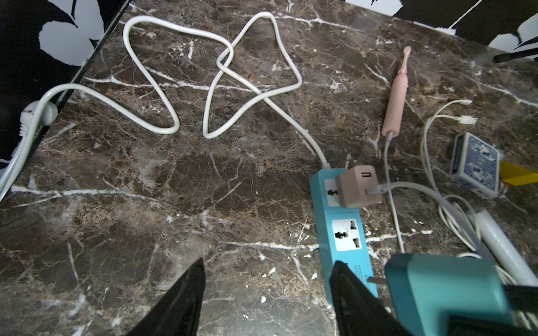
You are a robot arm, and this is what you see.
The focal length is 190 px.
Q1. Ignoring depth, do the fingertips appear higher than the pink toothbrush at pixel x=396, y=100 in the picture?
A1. no

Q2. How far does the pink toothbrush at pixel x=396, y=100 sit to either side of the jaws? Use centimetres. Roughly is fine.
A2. right by 24 centimetres

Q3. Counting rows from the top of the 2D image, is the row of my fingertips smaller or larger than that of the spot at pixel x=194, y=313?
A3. smaller

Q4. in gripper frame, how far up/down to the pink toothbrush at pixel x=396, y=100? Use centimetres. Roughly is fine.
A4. up by 3 centimetres

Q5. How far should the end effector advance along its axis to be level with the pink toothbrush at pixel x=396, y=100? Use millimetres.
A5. 283 millimetres

